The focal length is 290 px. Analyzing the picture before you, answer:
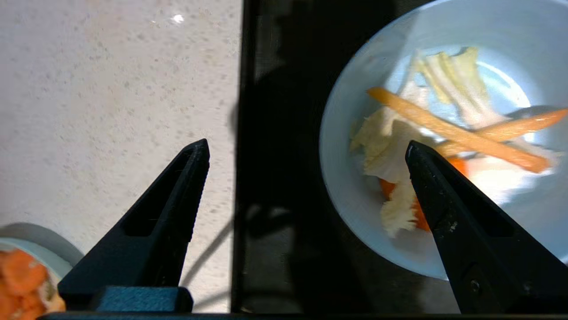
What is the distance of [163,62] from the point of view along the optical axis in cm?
21.1

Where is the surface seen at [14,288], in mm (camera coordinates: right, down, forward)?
(-244, 111, 259)

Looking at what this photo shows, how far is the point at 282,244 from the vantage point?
8.28 inches

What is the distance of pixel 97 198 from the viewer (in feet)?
0.825

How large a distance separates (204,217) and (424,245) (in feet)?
0.515

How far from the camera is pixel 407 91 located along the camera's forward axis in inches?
5.88

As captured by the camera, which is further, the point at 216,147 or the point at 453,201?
the point at 216,147

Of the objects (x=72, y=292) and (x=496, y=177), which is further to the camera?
(x=496, y=177)

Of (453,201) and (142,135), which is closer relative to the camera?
(453,201)

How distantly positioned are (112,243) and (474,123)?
0.528 ft

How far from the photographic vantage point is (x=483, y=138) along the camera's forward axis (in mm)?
141

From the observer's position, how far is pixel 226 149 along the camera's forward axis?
210 mm

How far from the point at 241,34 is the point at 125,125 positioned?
11.9 centimetres

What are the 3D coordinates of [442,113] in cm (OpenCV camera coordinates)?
(8.0, -2.6, 14.7)

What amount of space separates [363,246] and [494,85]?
0.120m

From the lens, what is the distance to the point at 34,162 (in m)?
0.262

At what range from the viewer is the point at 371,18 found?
167 mm
